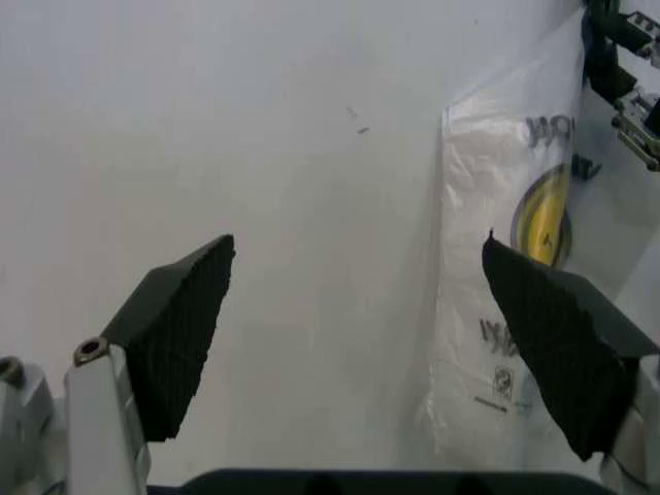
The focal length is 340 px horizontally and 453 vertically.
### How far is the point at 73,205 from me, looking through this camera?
The point at 73,205 appears at a camera distance of 36.2 cm.

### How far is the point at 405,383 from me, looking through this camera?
The point at 405,383 appears at a camera distance of 45.6 cm.

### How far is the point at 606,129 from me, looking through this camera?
The point at 606,129 appears at a camera distance of 38.6 cm.

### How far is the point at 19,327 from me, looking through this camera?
The point at 19,327 appears at a camera distance of 38.6 cm.

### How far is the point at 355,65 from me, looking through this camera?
The point at 355,65 appears at a camera distance of 36.1 cm.

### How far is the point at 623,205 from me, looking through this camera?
The point at 623,205 appears at a camera distance of 40.5 cm.

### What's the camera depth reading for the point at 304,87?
The point at 304,87 lies at roughly 36.0 cm from the camera.

